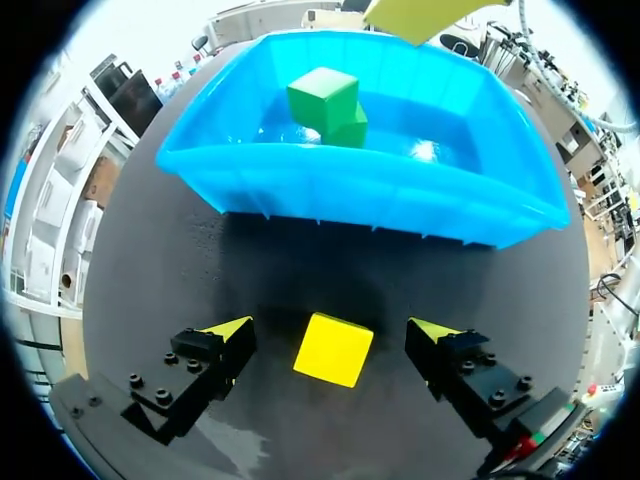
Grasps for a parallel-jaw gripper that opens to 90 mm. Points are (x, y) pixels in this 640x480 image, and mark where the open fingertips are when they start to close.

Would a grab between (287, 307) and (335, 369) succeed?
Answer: No

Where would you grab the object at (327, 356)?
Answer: [[289, 328], [376, 355]]

